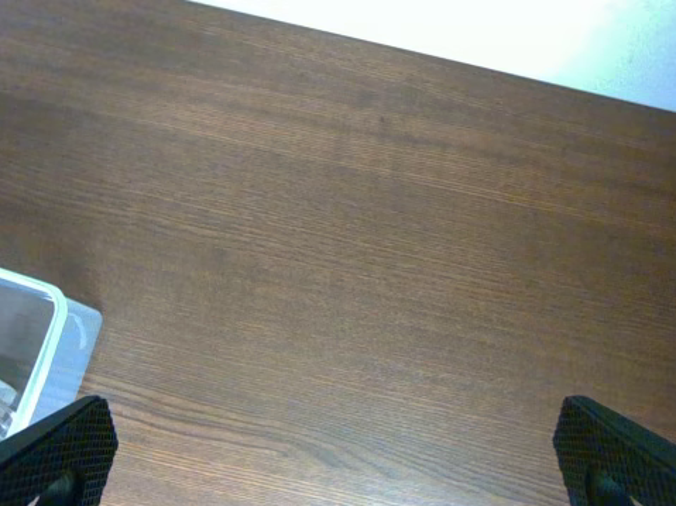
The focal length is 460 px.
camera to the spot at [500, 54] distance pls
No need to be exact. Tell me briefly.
The range from the camera to the spot at [500, 54] is 48 cm.

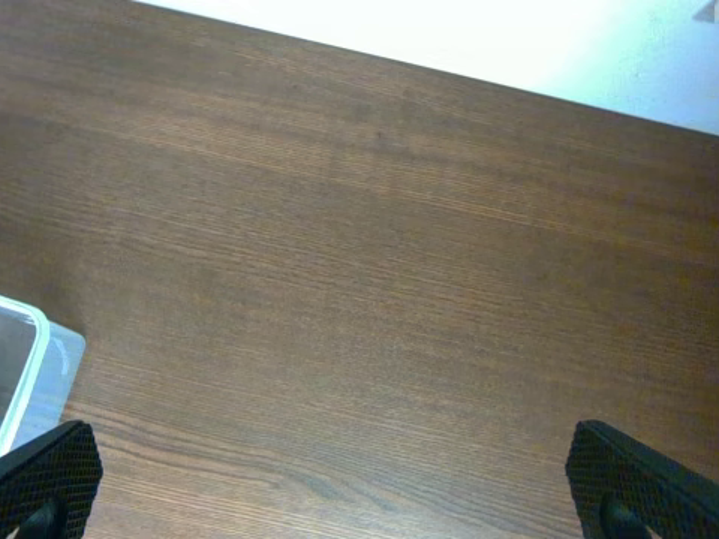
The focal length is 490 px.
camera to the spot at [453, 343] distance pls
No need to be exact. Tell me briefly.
The range from the camera to the spot at [453, 343] is 45 cm.

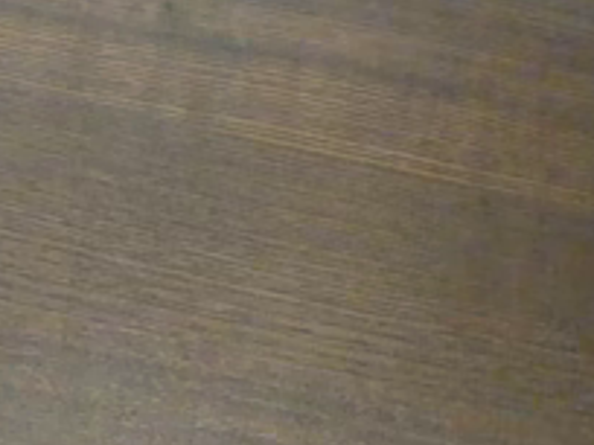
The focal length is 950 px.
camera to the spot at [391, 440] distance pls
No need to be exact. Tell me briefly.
The range from the camera to the spot at [391, 440] is 46 cm.

